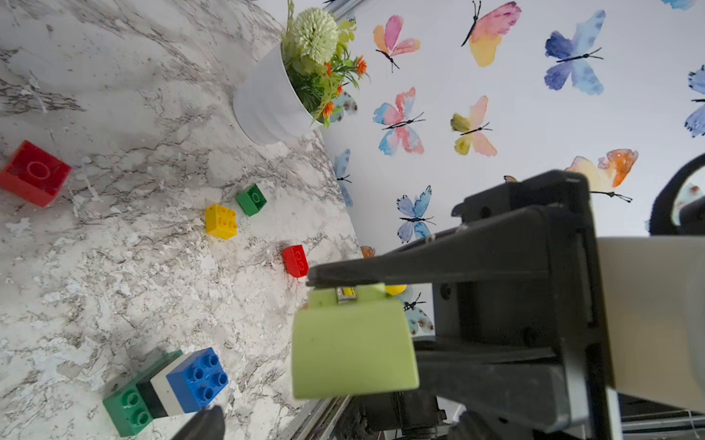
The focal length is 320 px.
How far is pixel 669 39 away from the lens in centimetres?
62.7

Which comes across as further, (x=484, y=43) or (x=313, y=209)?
(x=484, y=43)

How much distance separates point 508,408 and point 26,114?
1.227ft

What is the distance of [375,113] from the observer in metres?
0.82

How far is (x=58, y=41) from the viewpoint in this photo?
0.977 feet

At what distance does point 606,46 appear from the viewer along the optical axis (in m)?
0.66

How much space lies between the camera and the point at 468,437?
0.247 feet

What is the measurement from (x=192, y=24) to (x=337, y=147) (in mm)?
435

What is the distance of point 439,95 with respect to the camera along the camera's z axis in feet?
2.51

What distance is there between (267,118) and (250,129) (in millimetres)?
42

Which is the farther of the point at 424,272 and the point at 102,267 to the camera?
the point at 102,267

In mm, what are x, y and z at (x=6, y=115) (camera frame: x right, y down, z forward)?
(-269, -76, 242)

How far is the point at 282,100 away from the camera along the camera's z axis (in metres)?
0.47

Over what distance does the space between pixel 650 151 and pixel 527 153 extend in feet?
0.66

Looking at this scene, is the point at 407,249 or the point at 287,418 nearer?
the point at 407,249

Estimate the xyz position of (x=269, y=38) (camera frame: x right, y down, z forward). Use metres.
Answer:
(-0.183, -0.371, 0.727)

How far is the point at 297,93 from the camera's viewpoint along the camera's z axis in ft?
1.61

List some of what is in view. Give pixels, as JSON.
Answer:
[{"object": "lime brick", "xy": [353, 344]}]
